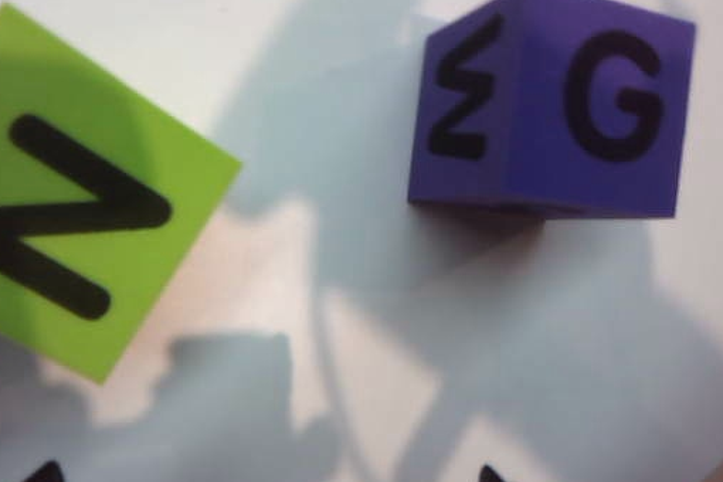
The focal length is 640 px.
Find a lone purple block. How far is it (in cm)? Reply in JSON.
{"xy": [553, 99], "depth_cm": 14.9}
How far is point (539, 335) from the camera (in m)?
0.208
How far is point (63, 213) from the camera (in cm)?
11.6
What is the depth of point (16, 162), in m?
0.113
